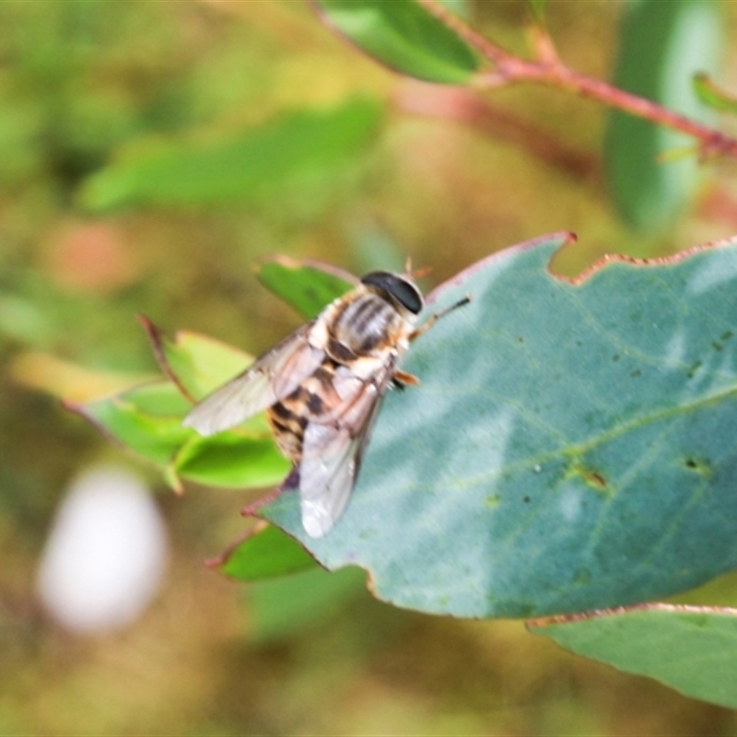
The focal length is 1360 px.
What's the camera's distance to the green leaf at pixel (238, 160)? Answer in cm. 16.2 cm.
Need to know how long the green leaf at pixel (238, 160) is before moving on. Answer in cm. 3.6 cm.
